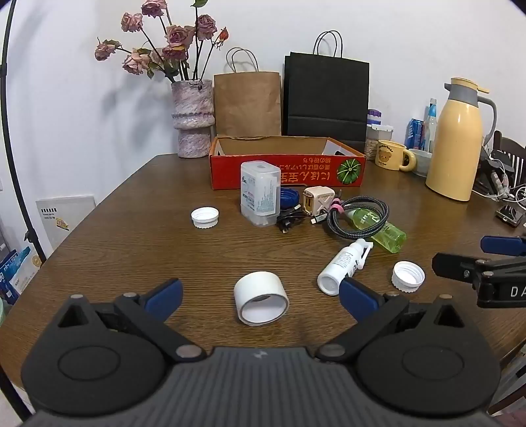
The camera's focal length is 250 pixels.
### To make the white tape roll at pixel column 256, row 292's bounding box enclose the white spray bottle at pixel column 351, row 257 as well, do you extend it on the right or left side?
right

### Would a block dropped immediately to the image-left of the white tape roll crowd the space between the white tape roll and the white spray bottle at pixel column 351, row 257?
no

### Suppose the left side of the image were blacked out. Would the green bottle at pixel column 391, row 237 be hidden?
no

